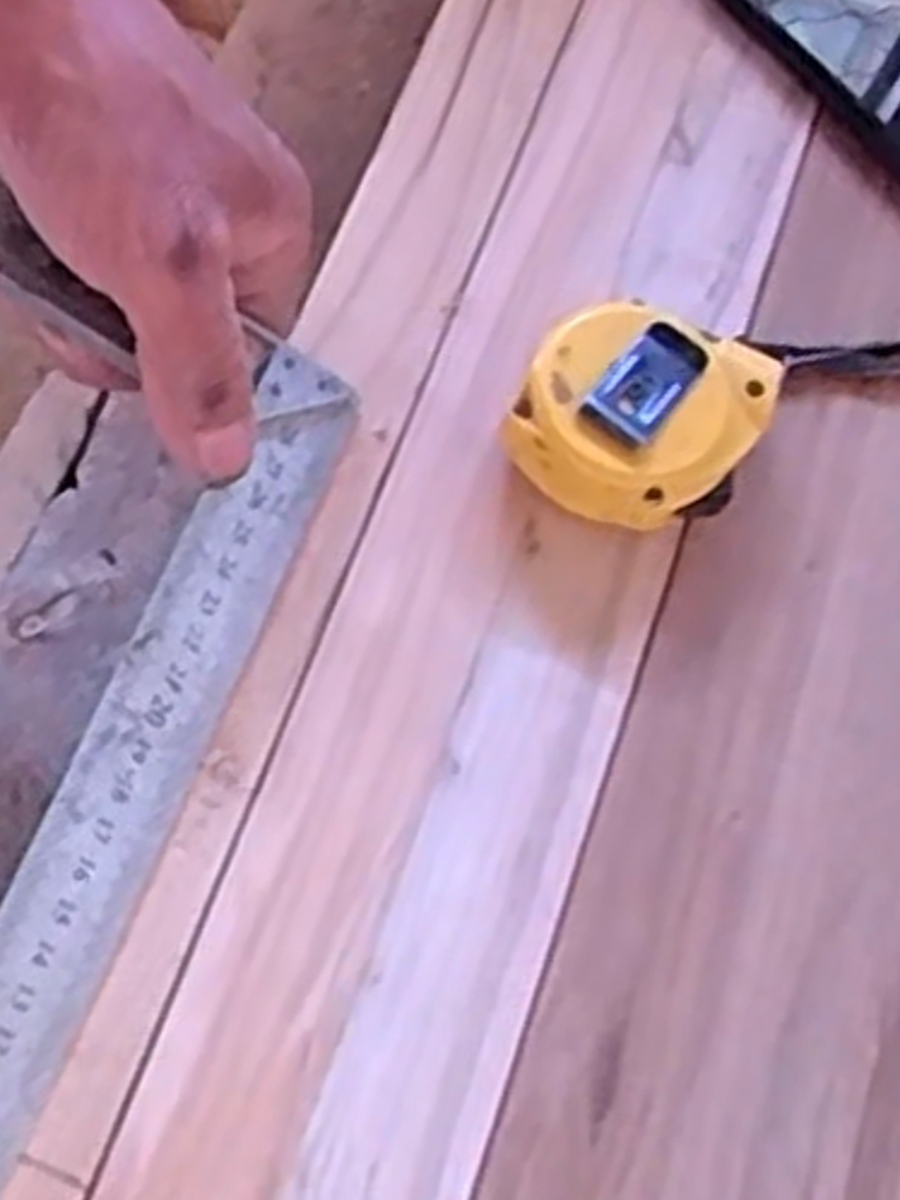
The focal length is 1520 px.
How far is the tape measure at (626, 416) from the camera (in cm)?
39.8
